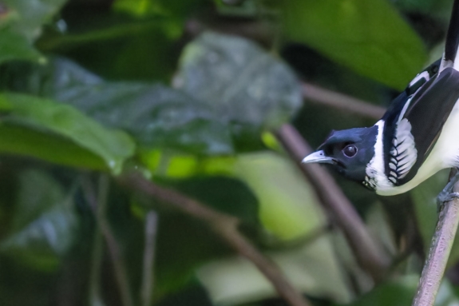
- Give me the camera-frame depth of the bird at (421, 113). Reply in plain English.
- Seen from the camera, the bird at (421, 113) lies at a depth of 349 mm.
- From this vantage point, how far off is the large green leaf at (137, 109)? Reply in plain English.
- The distance from the camera to the large green leaf at (137, 109) is 514 mm.
